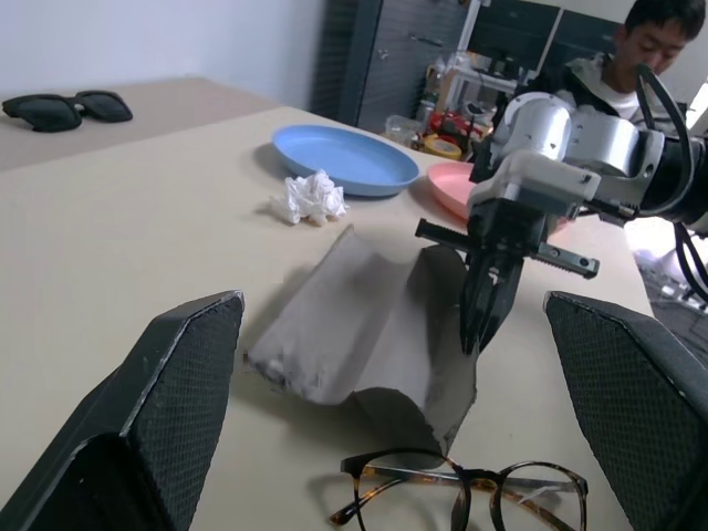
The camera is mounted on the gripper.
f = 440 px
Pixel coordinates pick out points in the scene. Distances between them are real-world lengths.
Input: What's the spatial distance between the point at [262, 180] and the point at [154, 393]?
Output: 45.9 cm
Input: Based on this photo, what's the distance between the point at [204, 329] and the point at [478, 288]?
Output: 22.1 cm
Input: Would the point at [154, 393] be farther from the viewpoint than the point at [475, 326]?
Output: no
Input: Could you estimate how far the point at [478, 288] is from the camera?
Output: 27.5 cm
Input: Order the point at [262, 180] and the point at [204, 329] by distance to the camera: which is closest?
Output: the point at [204, 329]
